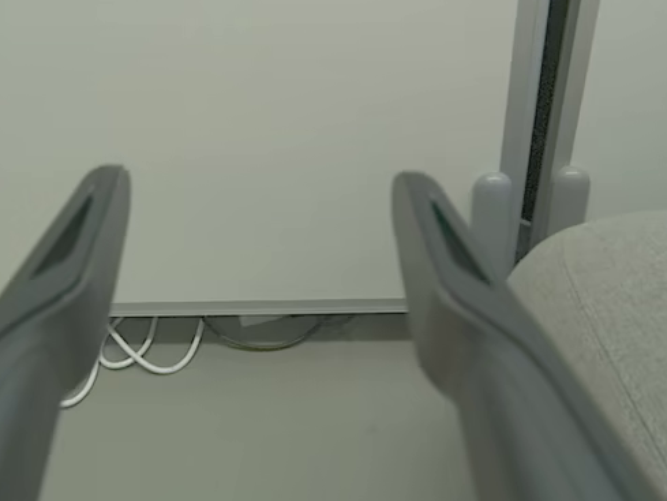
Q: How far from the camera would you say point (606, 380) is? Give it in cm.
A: 35
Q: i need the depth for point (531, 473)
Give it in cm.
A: 7
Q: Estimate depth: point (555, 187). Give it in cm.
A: 73
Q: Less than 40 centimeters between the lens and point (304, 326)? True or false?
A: false
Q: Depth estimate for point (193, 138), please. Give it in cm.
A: 67
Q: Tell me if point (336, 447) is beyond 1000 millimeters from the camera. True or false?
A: false
